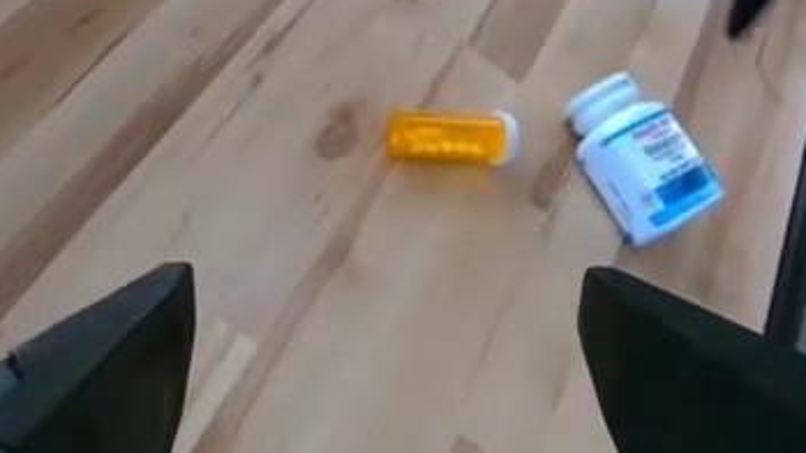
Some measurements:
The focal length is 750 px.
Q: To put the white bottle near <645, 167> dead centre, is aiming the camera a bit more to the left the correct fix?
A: No
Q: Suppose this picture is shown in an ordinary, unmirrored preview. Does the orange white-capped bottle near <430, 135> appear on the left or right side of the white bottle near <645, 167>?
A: Left
